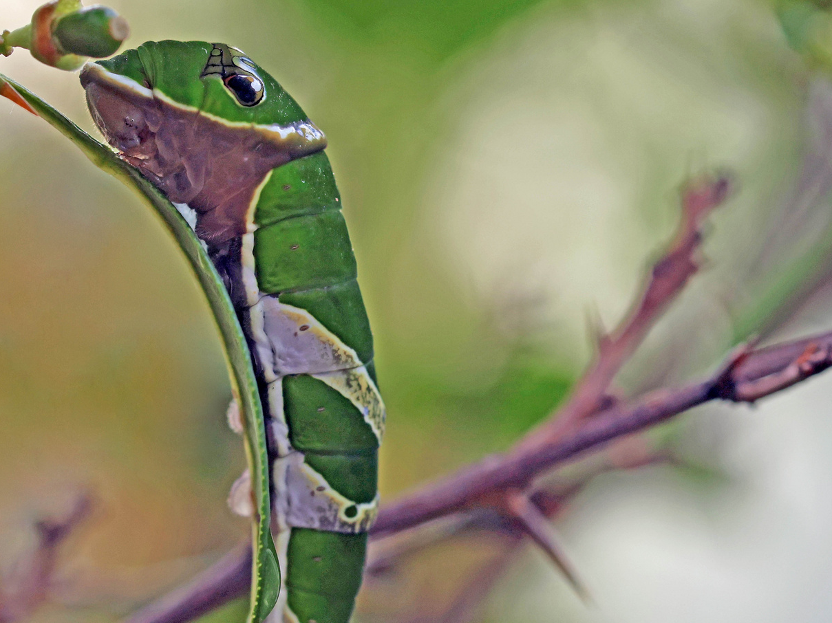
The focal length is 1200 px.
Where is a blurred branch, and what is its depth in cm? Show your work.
Pixel: (638, 313)
Edge pixels: (530, 447), (727, 178)
Size in pixels = sqrt((727 - 530)^2 + (447 - 178)^2) = 333 px
Physical size: about 2.8 cm
Distance from the camera = focal length * physical size / size in pixels = 1200 * 2.8 / 333 = 10.1 cm
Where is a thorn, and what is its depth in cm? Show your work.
Pixel: (546, 540)
Edge pixels: (512, 493), (593, 605)
Size in pixels = sqrt((593 - 512)^2 + (605 - 493)^2) = 138 px
Physical size: about 1.1 cm
Distance from the camera = focal length * physical size / size in pixels = 1200 * 1.1 / 138 = 9.6 cm
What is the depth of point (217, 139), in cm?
9.1
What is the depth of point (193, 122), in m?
0.09
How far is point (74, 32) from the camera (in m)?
0.06
